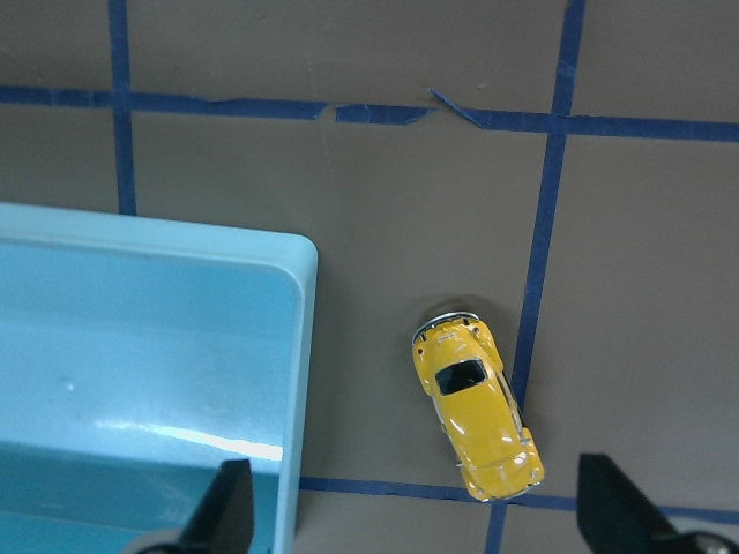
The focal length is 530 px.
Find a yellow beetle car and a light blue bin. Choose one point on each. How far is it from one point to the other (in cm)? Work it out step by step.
Yellow beetle car: at (457, 362), depth ~ 29.1 cm
Light blue bin: at (155, 337), depth ~ 32.8 cm
Offset across the image ~ 18.1 cm
Depth offset = 32.8 - 29.1 = 3.7 cm
Straight-line distance = sqrt(offset across the image**2 + depth offset**2) = sqrt(18.1**2 + 3.7**2) = 18.5 cm
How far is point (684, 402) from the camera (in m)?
0.322
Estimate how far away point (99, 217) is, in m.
0.295
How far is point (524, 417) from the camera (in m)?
0.332
